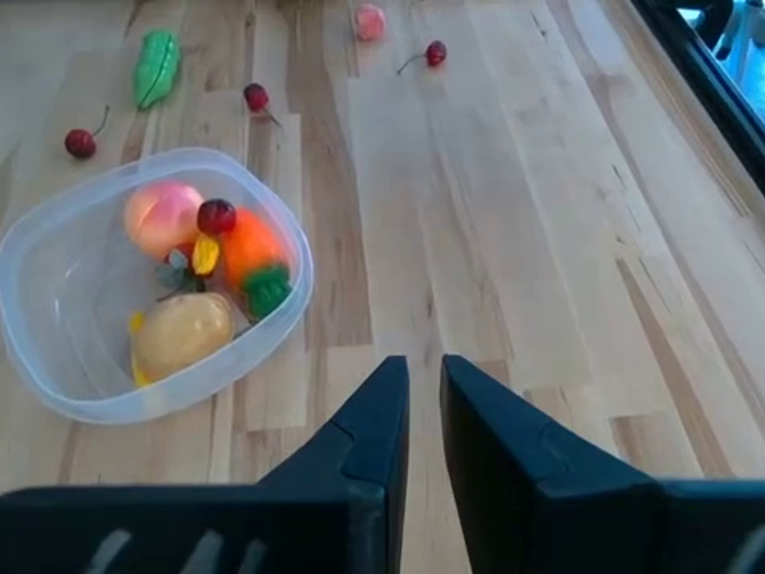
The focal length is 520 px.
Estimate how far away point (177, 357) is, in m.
0.281
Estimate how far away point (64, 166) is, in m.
0.419
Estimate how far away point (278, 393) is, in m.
0.312
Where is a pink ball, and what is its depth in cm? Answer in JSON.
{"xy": [365, 29], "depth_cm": 51.9}
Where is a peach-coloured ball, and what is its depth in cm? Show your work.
Position in the image: (160, 209)
Edges: (128, 235), (199, 196)
Size in pixels = √((199 - 128)² + (235 - 196)²) = 81 px
Physical size ≈ 5.2 cm
Depth = focal length × physical size / size in pixels = 520 × 5.2 / 81 = 33.4 cm
